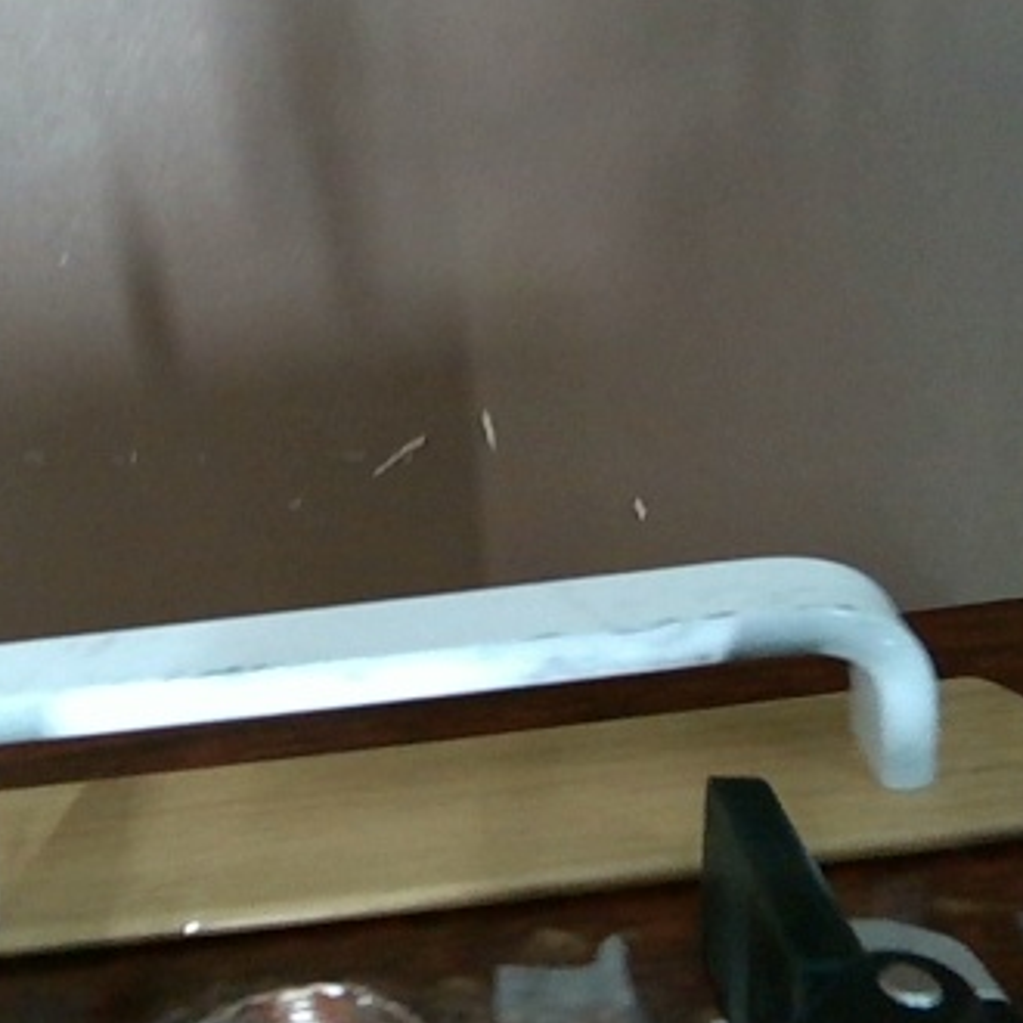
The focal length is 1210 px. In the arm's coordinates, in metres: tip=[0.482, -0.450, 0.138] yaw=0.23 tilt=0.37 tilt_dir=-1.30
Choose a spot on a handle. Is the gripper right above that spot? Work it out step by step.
Handle: at (323, 664)
Spot straight below the gripper: (368, 342)
Gap right in the image ≈ -0.003 m
Gap up in the image ≈ 0.018 m, after correcting for the viewing angle (in raw pixels, the point is below the landing spot)
Image right, in the arm's axes = (cos(yaw), sin(yaw)) = (cos(0.23), sin(0.23)) = (0.974, 0.228)
Image up, in the arm's axes = (-sin(yaw), cos(yaw)) = (-0.228, 0.974)
Move = gap right × image right + gap up × image up = -0.003 × (0.974, 0.228) + 0.018 × (-0.228, 0.974) = (-0.007, 0.017) m
Target = tip + move = (0.482, -0.450) + (-0.007, 0.017) = (0.475, -0.433) m
Length of the move = √((-0.007)² + 0.017²) = 0.018 m
Lined up (within 0.02 m)? 0.018 < 0.02, so yes
